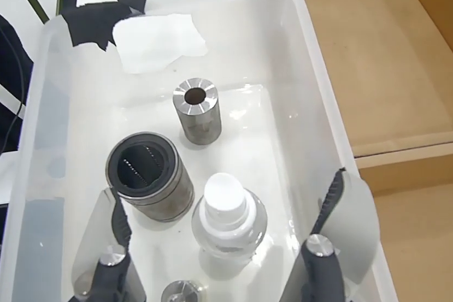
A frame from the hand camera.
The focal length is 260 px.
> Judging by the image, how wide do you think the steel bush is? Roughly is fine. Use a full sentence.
A grasp on the steel bush requires a jaw opening of about 3 centimetres.
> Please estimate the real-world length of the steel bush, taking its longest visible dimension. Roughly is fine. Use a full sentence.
Measured along its longest side, the steel bush is about 6 centimetres.
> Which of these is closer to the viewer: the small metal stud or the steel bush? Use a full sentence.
For the small metal stud versus the steel bush, closer to the camera is the small metal stud.
